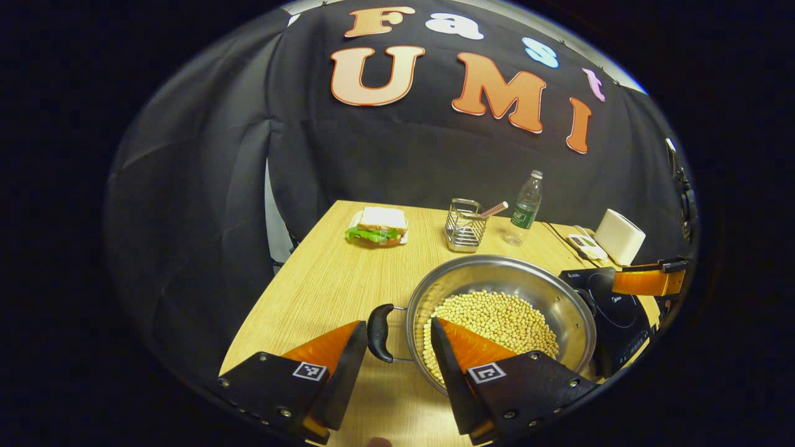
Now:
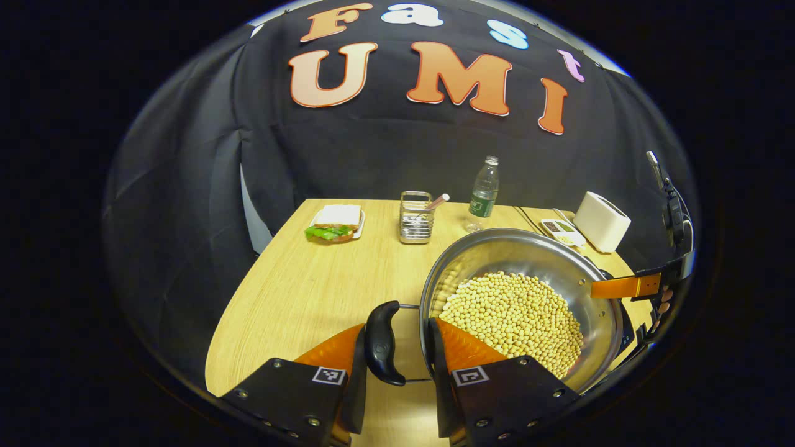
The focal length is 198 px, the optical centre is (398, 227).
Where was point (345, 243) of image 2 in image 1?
[391, 247]
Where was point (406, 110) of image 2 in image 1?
[449, 118]
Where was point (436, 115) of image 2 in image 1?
[476, 127]
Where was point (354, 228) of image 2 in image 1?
[402, 232]
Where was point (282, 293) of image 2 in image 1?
[325, 301]
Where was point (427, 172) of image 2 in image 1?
[461, 183]
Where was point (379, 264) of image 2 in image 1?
hidden
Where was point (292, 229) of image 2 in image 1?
[326, 230]
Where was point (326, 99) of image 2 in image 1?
[369, 97]
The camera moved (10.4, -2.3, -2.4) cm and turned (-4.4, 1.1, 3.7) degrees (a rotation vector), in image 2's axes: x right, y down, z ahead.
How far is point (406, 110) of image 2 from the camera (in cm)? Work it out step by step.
Match in image 1: (449, 118)
Lens distortion: too large to triangulate
Estimated depth ≈ 55.1 cm
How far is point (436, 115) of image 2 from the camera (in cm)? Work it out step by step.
Match in image 1: (476, 127)
Lens distortion: too large to triangulate
Estimated depth ≈ 56.0 cm
